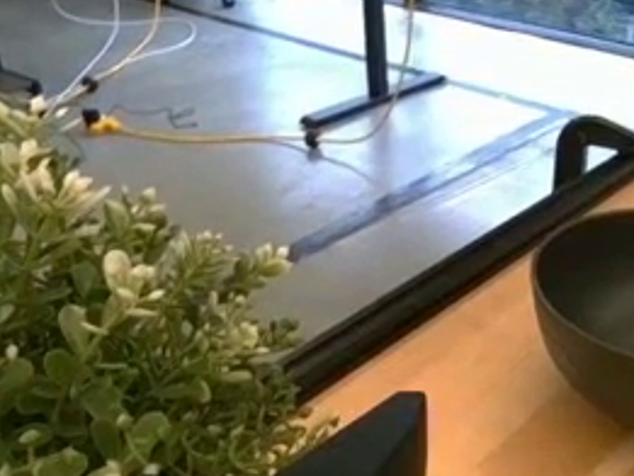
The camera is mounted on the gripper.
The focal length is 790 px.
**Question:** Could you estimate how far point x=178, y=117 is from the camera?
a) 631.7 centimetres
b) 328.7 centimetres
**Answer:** b

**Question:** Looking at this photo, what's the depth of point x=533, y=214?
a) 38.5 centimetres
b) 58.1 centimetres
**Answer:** b

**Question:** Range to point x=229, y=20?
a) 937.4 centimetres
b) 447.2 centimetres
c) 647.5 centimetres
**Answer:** b

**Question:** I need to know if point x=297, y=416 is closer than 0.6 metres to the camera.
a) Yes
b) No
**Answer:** a

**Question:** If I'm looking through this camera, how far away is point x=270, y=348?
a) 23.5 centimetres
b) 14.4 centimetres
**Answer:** a

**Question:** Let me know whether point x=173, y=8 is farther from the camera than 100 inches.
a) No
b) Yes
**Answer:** b

